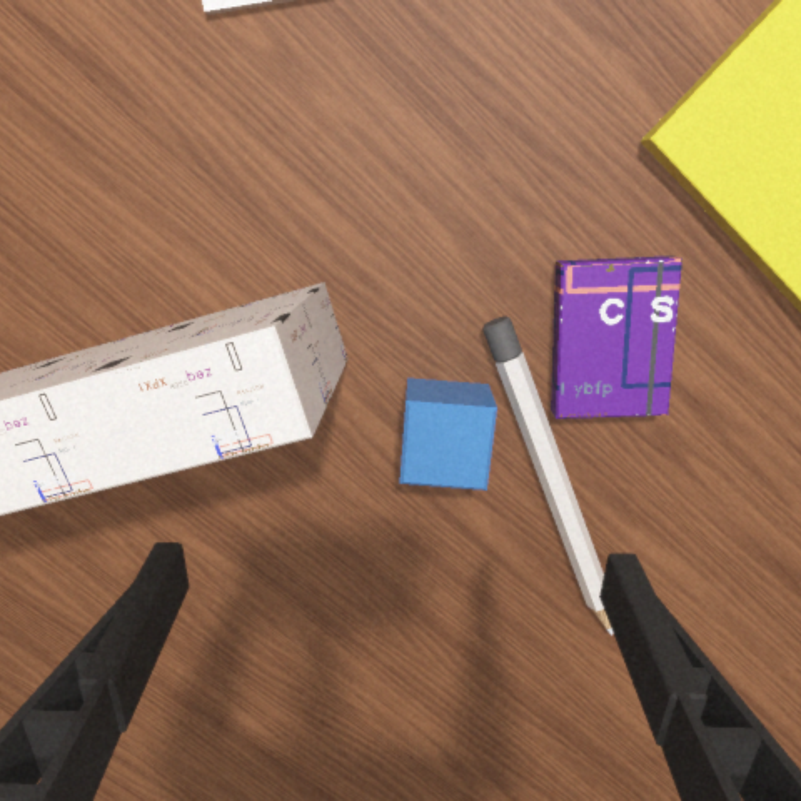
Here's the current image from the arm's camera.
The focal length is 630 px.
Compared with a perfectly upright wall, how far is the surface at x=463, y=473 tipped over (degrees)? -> 90
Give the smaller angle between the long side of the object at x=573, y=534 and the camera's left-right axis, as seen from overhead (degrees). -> 68
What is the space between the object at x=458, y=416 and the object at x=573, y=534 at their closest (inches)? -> 0.2
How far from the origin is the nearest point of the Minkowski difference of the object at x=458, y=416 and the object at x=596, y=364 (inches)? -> 0.9
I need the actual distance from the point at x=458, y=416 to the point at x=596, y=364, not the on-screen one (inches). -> 2.2
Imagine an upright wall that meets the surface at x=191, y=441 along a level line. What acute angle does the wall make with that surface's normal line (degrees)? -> 0
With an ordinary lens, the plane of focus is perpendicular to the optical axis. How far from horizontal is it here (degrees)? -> 18
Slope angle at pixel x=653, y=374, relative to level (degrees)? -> 0
